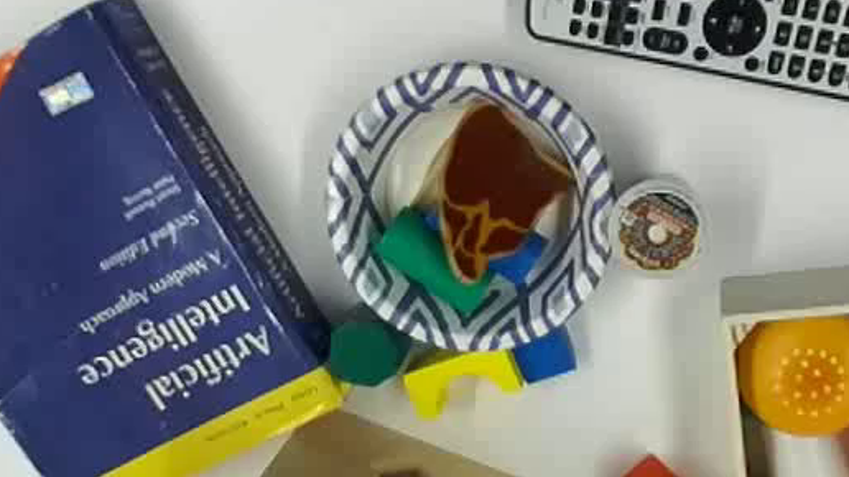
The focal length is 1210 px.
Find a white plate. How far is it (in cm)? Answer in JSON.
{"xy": [352, 199], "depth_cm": 63.4}
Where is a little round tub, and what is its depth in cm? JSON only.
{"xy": [662, 227], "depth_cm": 59.7}
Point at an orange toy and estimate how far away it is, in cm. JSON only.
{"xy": [816, 374], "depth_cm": 60.6}
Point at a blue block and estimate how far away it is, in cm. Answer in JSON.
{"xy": [520, 257], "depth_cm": 64.2}
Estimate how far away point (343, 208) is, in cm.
63.2
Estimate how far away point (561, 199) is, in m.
0.640
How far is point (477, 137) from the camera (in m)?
0.620
